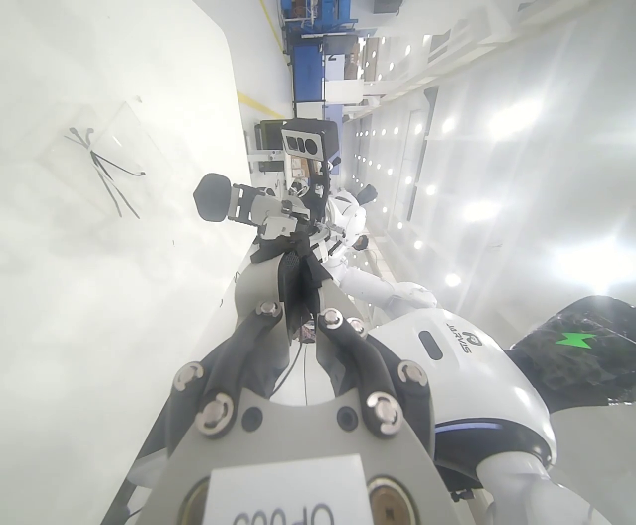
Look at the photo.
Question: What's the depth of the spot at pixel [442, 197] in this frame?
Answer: The depth is 16.3 ft.

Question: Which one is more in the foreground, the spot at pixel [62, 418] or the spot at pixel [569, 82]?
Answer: Going with the spot at pixel [62, 418].

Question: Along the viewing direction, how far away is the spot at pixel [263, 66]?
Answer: I'd estimate 11.4 ft.

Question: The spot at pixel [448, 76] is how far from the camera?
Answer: I'd estimate 15.3 ft.

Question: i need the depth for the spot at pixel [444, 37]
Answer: Around 14.2 ft.

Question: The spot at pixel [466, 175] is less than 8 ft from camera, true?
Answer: no

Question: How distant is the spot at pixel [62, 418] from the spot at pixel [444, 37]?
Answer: roughly 22.2 ft

